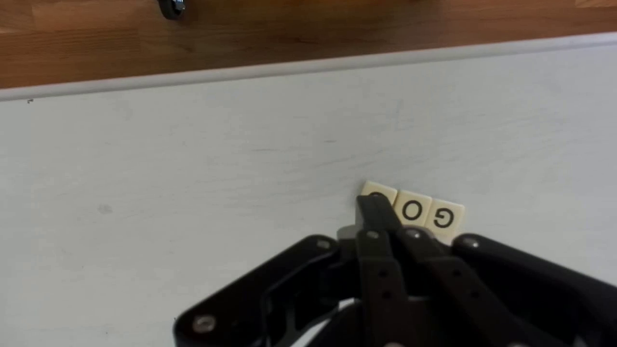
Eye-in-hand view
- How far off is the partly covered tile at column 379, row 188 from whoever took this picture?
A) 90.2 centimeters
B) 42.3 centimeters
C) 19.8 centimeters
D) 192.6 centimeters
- C
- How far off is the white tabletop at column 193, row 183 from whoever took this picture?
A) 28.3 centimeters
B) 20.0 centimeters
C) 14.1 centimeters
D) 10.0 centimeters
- B
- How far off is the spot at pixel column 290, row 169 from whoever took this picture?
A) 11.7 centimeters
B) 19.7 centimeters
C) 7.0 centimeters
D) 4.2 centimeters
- B
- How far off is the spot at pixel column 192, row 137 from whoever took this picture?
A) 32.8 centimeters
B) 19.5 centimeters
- B
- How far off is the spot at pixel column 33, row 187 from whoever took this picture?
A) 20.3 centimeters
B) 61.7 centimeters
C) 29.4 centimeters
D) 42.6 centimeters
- A
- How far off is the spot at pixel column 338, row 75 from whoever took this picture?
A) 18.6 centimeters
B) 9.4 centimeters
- A
